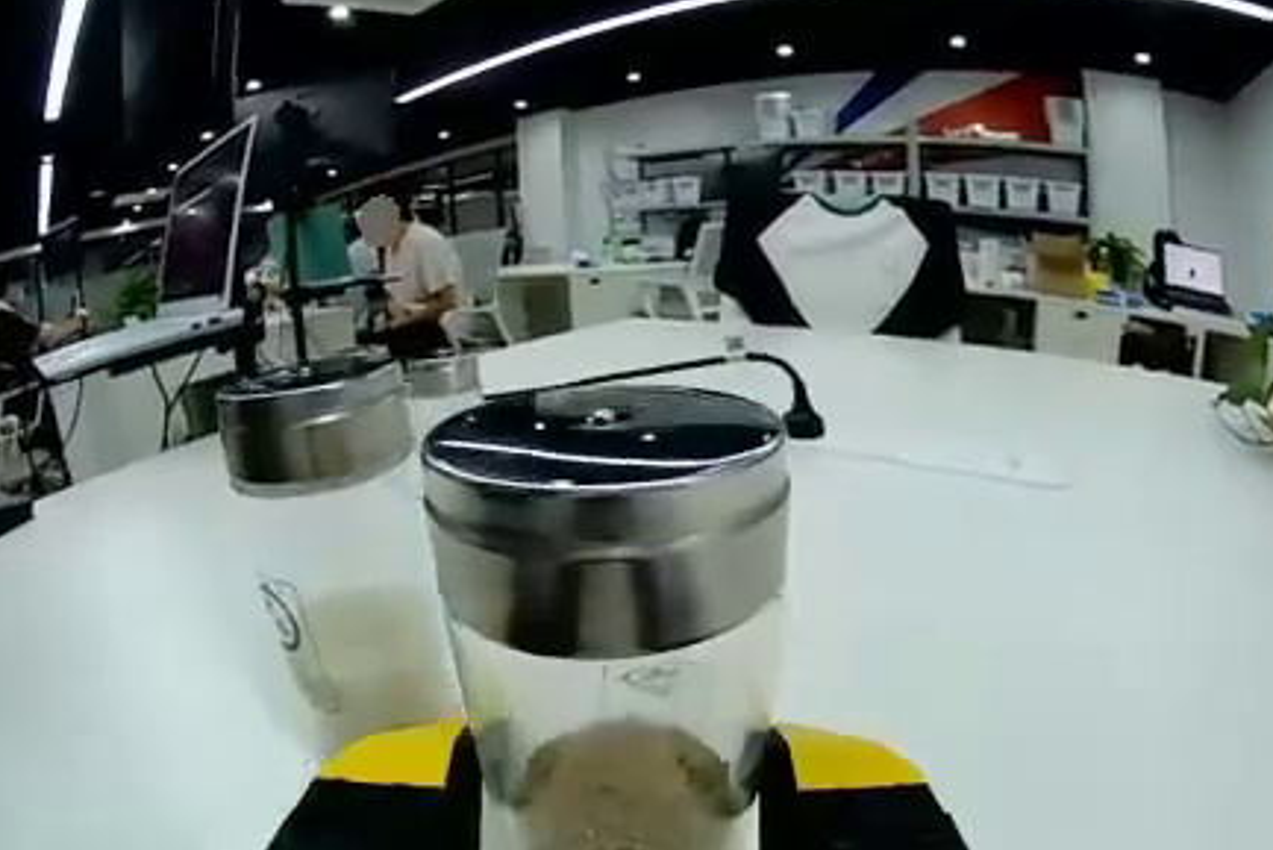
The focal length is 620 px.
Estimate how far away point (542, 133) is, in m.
5.721
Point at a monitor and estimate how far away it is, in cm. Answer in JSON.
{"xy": [210, 186], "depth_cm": 63.9}
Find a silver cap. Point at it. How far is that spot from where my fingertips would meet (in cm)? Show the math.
Where the fingertips would meet: at (673, 704), depth ≈ 12.8 cm
Silver cap: at (610, 525), depth ≈ 7.1 cm
Ahead = object depth - fingertip depth = 7.1 - 12.8 = -5.7 cm
Right of the fingertips ≈ -1.3 cm
Down from the fingertips ≈ -4.7 cm
Distance = sqrt(ahead^2 + right^2 + down^2) = sqrt((-5.7)^2 + (-1.3)^2 + (-4.7)^2) = 7.5 cm
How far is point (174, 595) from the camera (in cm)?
26.2
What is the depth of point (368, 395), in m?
0.138
